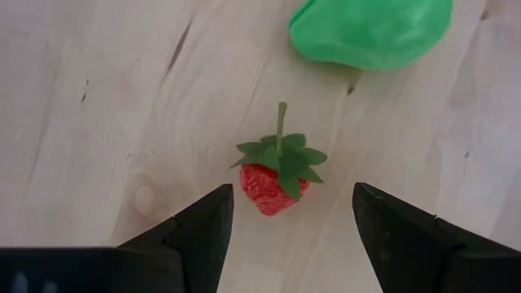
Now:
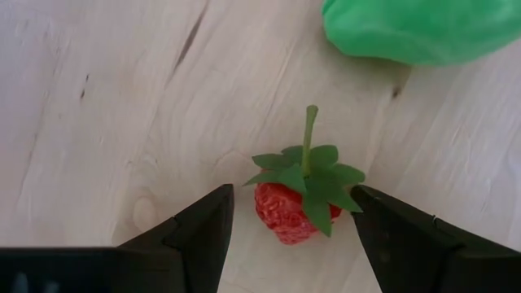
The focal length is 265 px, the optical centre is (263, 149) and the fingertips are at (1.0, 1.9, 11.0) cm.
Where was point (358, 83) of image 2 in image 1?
[319, 82]
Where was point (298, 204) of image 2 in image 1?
[274, 179]
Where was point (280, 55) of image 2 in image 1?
[256, 61]
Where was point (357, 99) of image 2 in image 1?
[319, 96]
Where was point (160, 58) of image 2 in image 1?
[153, 63]
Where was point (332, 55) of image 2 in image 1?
[298, 60]
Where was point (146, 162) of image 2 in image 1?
[143, 153]
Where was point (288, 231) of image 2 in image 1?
[268, 201]
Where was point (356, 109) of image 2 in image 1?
[318, 104]
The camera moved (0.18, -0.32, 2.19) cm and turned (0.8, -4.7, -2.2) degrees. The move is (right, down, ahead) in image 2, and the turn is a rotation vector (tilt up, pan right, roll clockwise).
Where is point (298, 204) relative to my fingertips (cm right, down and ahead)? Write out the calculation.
In image 1: (274, 179)
Lens distortion: small
With the camera's turn undone = (274, 179) rotated by (-0.8, 4.7, 2.2) degrees = (295, 184)
Parallax in y = 184 - 204 = -20 px
Pixels from centre = 184 - 149 = 35 px
Depth = (focal length · move down - pixels from centre · move ahead) / parallax = (265 · (-0.32) - 35 · 2.19) / (-20) = (-84.8 - 76.65) / (-20) = -161.45 / (-20) = 8.1 cm
Right of the camera = (x - centre x) · depth / focal length = (298 - 263) · 8.1 / 265 = 1.1 cm
Down from the camera = (y - centre y) · depth / focal length = (204 - 149) · 8.1 / 265 = 1.7 cm
From the fingertips = (right, down, depth) - fingertips = (1.1, 1.7, 8.1) - (1.0, 1.9, 11.0) = (0.1, -0.2, -2.9) cm
Between the fingers? maybe
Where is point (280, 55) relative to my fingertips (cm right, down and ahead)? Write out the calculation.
In image 1: (256, 61)
Lens distortion: small
With the camera's turn undone = (256, 61) rotated by (-0.8, 4.7, 2.2) degrees = (281, 65)
Parallax in y = 65 - 55 = 10 px
Pixels from centre = 65 - 149 = -84 px
Depth = (focal length · move down - pixels from centre · move ahead) / parallax = (265 · (-0.32) - (-84) · 2.19) / 10 = (-84.8 - (-183.96)) / 10 = 99.16 / 10 = 9.9 cm
Right of the camera = (x - centre x) · depth / focal length = (280 - 263) · 9.9 / 265 = 0.6 cm
Down from the camera = (y - centre y) · depth / focal length = (55 - 149) · 9.9 / 265 = -3.5 cm
From the fingertips = (right, down, depth) - fingertips = (0.6, -3.5, 9.9) - (1.0, 1.9, 11.0) = (-0.4, -5.4, -1.1) cm
Between the fingers? no
